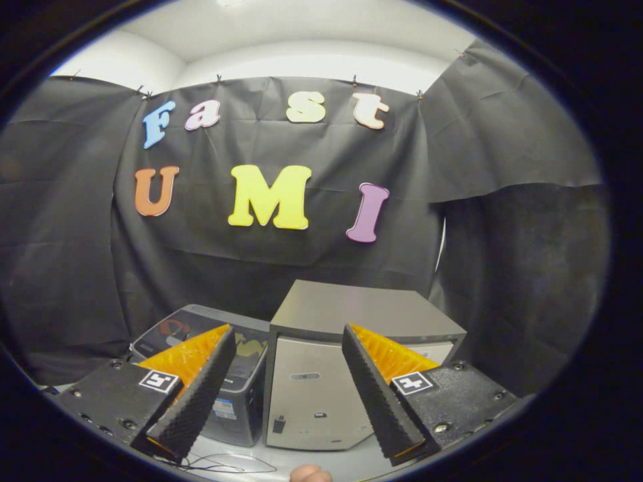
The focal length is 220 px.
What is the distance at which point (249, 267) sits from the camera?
521 mm

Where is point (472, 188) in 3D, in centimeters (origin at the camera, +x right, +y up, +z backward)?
(31.9, 12.4, -35.1)

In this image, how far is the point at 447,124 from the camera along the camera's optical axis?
0.39 m

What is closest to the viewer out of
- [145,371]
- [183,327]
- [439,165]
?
[145,371]

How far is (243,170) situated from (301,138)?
6.86 inches

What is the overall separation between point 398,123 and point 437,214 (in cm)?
28.6

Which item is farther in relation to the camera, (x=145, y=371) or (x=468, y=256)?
(x=468, y=256)

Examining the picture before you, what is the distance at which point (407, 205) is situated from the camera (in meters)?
0.49

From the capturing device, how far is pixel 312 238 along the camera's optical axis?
0.51 m

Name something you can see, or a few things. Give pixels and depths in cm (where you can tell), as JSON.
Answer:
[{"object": "dark bin", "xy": [235, 395], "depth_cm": 19.6}, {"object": "white table", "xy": [261, 461]}, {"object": "silver box-shaped washer", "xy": [328, 374]}]

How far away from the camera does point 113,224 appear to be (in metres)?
0.47

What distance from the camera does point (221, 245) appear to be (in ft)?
1.69

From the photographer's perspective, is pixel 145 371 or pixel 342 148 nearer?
pixel 145 371

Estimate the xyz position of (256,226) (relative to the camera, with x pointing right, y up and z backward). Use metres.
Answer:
(-0.159, 0.041, -0.511)

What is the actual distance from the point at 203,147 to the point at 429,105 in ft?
2.20

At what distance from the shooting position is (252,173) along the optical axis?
496mm

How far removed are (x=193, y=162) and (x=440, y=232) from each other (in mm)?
699

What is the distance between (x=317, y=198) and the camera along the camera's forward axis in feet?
1.65
